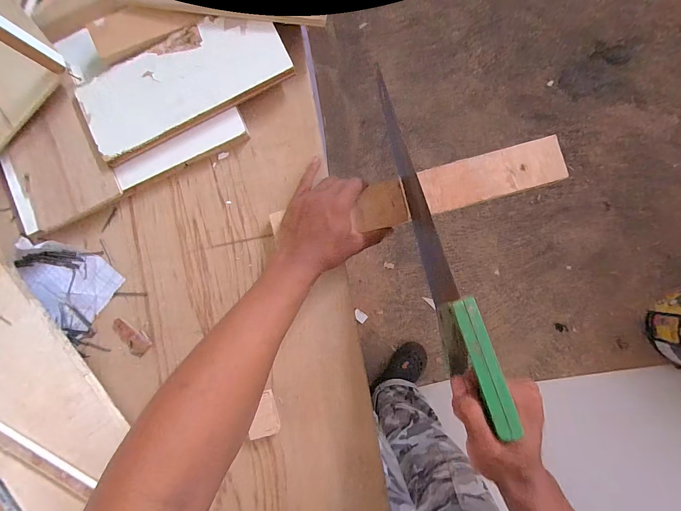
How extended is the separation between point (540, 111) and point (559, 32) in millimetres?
259

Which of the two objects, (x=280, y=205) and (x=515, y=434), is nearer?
(x=515, y=434)

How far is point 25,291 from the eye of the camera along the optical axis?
1.390 feet

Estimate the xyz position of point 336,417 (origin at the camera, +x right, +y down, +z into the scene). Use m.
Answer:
(-0.005, 0.215, 0.416)

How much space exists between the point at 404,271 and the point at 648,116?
3.338 ft

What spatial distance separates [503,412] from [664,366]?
1.244 m

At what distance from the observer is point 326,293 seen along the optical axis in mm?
417

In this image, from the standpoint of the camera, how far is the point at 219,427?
0.735 ft

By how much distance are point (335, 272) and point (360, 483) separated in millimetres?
277

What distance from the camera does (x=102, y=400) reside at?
0.422 meters

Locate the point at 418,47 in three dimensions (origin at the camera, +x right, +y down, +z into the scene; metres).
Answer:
(0.290, -0.773, 1.162)

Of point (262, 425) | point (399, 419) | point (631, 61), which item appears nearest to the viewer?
point (262, 425)

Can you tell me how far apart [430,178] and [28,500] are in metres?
0.676

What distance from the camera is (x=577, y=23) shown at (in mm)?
1091

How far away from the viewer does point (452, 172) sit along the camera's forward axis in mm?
396

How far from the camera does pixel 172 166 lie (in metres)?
0.437

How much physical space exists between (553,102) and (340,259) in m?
1.245

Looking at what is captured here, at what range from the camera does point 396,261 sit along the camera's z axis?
1.182 meters

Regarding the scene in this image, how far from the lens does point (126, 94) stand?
41.4 centimetres

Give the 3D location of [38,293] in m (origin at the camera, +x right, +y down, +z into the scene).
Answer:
(-0.417, 0.052, 0.432)

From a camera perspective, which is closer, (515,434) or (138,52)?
(515,434)

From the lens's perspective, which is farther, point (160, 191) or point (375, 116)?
point (375, 116)

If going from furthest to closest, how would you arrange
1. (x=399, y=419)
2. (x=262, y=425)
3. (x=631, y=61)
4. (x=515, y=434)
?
1. (x=631, y=61)
2. (x=399, y=419)
3. (x=262, y=425)
4. (x=515, y=434)
